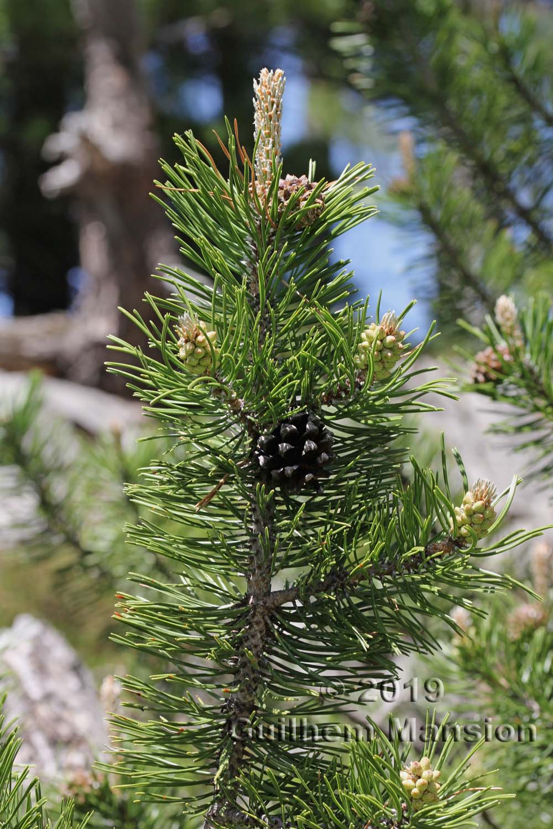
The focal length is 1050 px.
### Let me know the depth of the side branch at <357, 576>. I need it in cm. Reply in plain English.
Roughly 38.3 cm.

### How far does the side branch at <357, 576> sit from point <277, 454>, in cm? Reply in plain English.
5.3 cm

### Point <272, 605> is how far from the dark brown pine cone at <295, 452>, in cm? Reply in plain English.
Roughly 5.9 cm in a straight line.

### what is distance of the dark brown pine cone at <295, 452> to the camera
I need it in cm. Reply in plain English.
It's about 38.1 cm away.

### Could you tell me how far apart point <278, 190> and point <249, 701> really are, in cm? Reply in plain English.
Around 19.3 cm, point to point.

